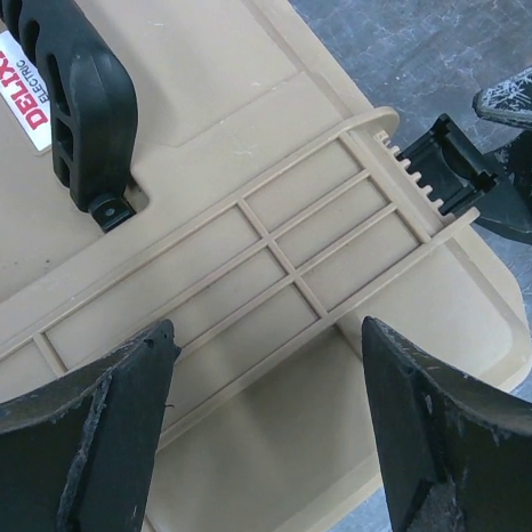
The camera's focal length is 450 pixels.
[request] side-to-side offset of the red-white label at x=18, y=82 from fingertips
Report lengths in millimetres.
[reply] left 107 millimeters
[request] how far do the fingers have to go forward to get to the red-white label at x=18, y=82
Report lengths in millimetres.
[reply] about 106 millimeters
